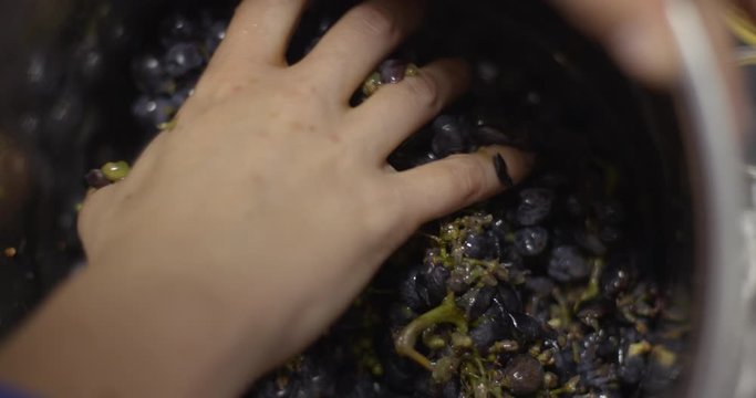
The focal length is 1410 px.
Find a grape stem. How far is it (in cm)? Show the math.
Position in the image: (424, 324)
Opposite edges: (400, 354), (456, 305)
Size in the image = √((456 − 400)² + (354 − 305)²) = 74 px
Real size ≈ 3.0 cm
Depth = focal length × real size ÷ size in the image = 1410 × 3.0 ÷ 74 = 57.2 cm
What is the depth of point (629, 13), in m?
0.453
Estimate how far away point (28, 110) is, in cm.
62.6
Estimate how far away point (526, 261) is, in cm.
59.9
